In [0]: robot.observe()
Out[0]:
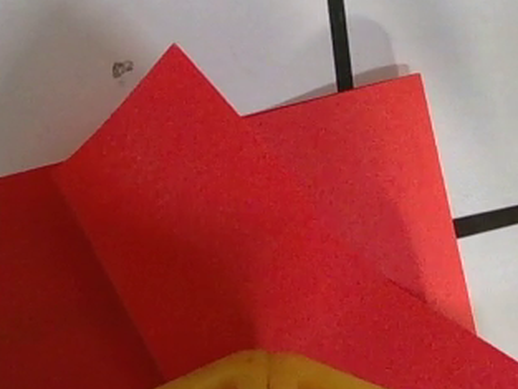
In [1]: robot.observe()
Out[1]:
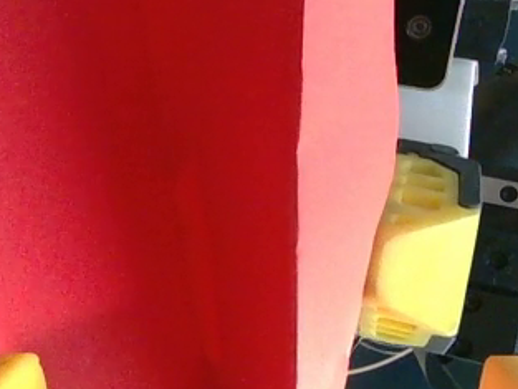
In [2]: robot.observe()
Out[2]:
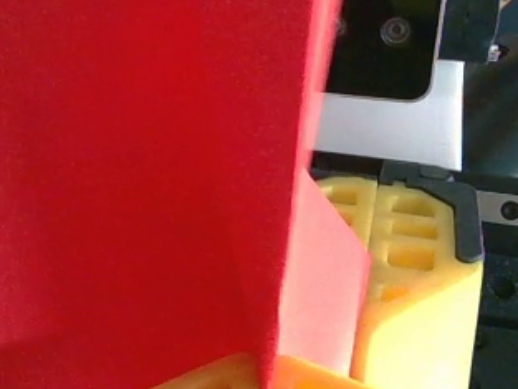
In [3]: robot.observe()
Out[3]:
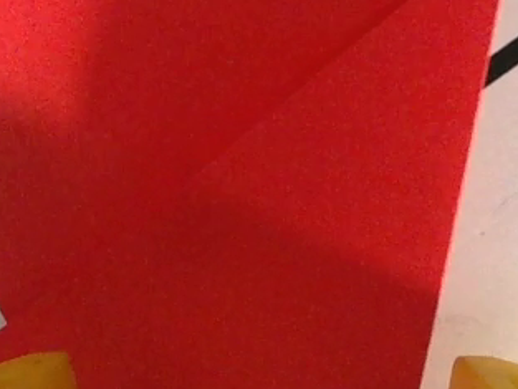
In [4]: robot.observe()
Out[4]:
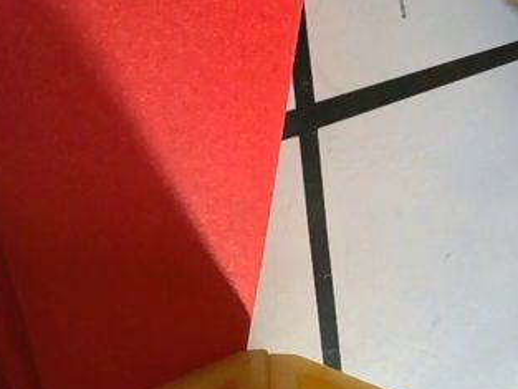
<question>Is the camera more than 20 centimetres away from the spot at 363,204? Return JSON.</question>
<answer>{"estimate": false}</answer>
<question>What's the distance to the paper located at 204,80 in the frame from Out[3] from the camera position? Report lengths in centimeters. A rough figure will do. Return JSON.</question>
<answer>{"estimate_cm": 11}</answer>
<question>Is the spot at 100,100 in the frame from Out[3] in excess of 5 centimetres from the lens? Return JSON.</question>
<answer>{"estimate": true}</answer>
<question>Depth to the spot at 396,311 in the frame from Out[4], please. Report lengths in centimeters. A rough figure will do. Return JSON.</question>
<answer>{"estimate_cm": 12}</answer>
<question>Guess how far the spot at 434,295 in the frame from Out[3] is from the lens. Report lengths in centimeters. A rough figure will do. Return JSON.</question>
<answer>{"estimate_cm": 10}</answer>
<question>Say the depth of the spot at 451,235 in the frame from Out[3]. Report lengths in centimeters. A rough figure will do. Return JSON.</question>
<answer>{"estimate_cm": 10}</answer>
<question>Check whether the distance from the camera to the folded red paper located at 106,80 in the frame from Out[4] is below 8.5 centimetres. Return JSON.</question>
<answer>{"estimate": true}</answer>
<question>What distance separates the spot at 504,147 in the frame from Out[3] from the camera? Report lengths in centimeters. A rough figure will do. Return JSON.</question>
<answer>{"estimate_cm": 11}</answer>
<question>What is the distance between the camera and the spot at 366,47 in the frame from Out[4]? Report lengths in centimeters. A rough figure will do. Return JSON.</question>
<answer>{"estimate_cm": 10}</answer>
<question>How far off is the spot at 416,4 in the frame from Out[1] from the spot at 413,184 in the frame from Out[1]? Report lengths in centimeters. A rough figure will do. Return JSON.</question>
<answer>{"estimate_cm": 7}</answer>
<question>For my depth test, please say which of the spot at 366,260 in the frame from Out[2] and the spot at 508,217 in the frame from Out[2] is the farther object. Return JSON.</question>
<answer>{"estimate": "spot at 508,217 in the frame from Out[2]"}</answer>
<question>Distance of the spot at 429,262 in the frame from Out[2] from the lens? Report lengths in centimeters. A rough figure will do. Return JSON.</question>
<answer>{"estimate_cm": 15}</answer>
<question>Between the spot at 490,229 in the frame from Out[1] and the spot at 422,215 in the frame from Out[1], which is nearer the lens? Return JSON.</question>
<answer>{"estimate": "spot at 422,215 in the frame from Out[1]"}</answer>
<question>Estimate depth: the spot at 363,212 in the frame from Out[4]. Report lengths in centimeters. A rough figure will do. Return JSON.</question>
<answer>{"estimate_cm": 11}</answer>
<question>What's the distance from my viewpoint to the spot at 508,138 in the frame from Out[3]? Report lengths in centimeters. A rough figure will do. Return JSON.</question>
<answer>{"estimate_cm": 11}</answer>
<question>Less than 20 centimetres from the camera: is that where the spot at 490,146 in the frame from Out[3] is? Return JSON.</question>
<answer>{"estimate": true}</answer>
